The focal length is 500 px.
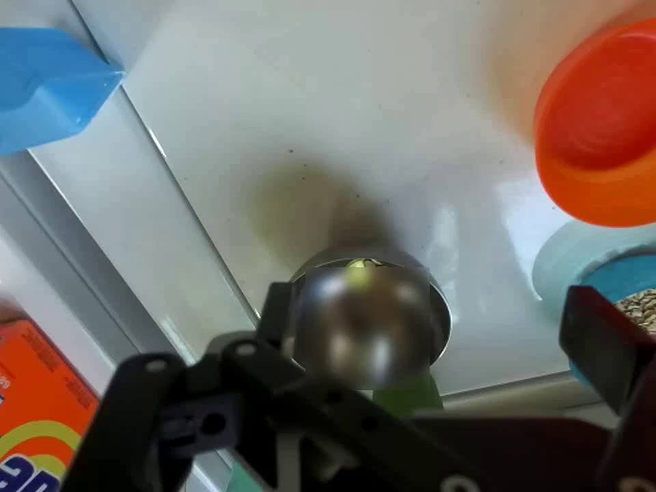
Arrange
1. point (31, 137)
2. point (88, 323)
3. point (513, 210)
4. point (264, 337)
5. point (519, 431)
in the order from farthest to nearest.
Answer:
point (88, 323), point (513, 210), point (31, 137), point (264, 337), point (519, 431)

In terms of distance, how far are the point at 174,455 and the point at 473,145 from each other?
0.287 m

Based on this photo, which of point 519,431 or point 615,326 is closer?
point 519,431

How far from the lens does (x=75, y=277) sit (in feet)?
1.499

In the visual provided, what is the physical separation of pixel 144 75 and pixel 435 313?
25.1cm

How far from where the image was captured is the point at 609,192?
1.070 feet

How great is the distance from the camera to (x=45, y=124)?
305 mm

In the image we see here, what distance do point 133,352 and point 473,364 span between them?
1.101ft

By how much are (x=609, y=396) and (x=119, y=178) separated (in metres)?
0.345

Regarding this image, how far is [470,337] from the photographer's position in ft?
1.428

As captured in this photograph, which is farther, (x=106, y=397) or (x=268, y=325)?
(x=268, y=325)

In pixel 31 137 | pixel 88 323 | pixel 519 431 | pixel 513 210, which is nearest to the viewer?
pixel 519 431

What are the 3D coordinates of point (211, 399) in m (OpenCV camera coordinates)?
(-0.026, 0.034, 0.111)

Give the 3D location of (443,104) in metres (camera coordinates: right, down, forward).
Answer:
(0.075, -0.092, 0.324)

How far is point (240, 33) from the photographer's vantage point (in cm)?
31.0

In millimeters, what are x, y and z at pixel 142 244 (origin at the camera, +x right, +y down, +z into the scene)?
(-149, -1, 405)

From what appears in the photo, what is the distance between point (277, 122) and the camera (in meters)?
0.340

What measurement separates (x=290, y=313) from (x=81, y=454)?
0.068 metres

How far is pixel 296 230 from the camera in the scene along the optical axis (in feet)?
1.269

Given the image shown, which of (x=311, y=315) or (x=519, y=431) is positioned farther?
(x=311, y=315)

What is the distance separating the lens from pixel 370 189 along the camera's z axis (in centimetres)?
36.2

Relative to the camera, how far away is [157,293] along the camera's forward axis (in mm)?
432

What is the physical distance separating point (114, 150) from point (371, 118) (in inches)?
7.28
